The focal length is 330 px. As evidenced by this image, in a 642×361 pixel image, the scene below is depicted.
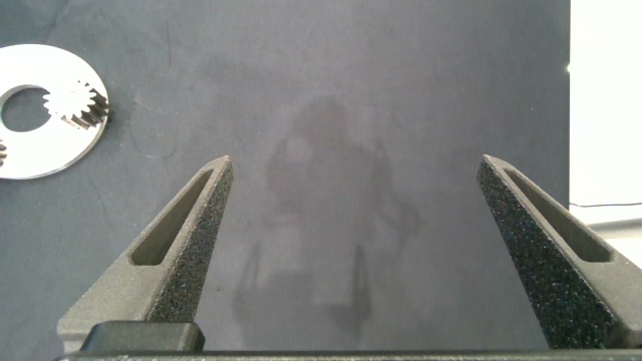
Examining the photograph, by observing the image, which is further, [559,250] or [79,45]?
[79,45]

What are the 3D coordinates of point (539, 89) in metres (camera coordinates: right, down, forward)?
(0.271, -0.116, 0.410)

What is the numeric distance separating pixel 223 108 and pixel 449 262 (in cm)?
29.0

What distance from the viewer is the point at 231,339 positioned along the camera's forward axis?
0.297m

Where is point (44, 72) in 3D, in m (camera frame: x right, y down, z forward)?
(-0.278, -0.107, 0.320)

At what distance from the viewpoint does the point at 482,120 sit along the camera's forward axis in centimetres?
38.7

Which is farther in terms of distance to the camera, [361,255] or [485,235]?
[485,235]

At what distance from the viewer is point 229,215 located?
32.2cm

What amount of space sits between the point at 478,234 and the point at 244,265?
25.0 centimetres

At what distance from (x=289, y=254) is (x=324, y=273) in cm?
3.9

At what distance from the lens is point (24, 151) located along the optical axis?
0.301 meters

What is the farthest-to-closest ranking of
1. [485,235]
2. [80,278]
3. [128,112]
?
[485,235] > [128,112] > [80,278]

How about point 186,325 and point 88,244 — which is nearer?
point 186,325

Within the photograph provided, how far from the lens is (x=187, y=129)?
33.5 cm

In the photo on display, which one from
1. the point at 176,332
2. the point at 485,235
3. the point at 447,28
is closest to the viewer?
the point at 176,332

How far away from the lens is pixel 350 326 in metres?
0.314

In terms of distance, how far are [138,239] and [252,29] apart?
345 mm

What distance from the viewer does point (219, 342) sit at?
29.5 cm

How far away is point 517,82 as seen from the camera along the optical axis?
0.407m

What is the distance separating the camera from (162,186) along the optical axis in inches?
12.53

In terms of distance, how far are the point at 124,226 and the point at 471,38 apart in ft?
1.481

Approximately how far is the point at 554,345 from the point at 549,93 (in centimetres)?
42.5

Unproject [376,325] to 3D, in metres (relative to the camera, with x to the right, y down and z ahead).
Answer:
(0.050, 0.142, 0.318)
